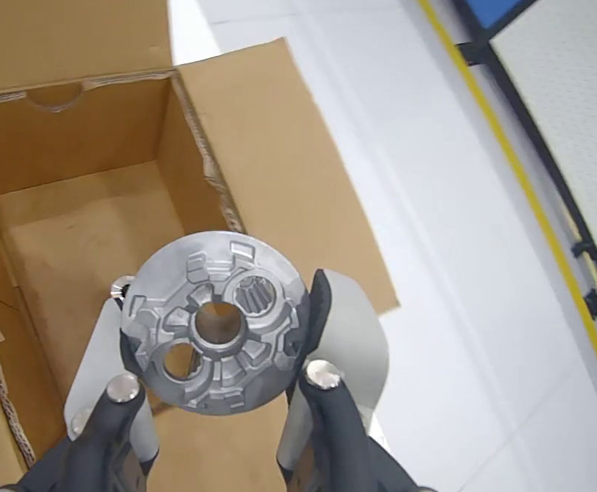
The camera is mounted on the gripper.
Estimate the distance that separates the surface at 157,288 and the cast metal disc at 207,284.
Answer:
1.6 cm.
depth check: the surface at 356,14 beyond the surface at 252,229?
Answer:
Yes.
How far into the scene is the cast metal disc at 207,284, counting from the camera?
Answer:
11.0 cm.
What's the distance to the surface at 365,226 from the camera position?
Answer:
36.8 cm.
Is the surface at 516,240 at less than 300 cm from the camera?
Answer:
Yes.
